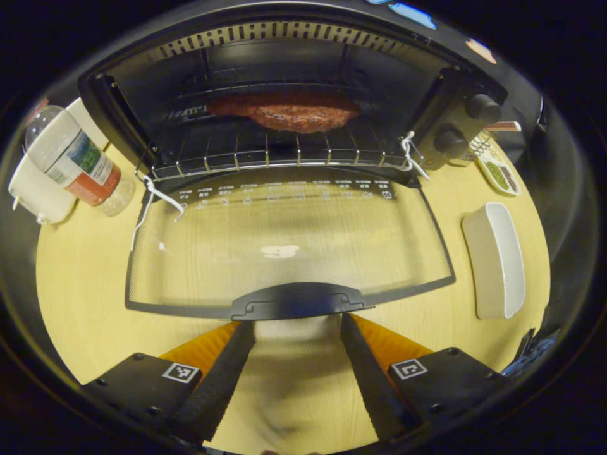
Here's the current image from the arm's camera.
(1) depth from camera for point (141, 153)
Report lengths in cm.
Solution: 12.6 centimeters
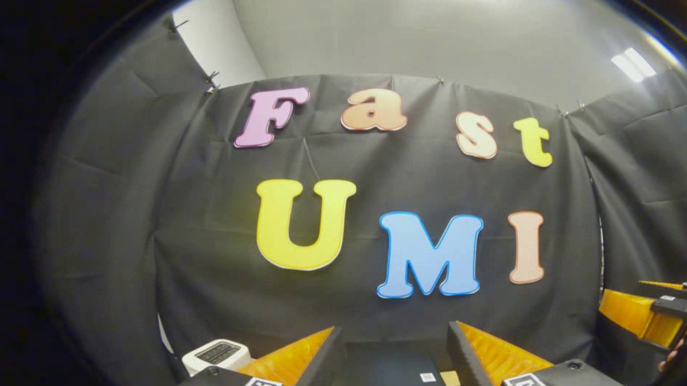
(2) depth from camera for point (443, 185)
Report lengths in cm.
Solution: 75.7 centimeters
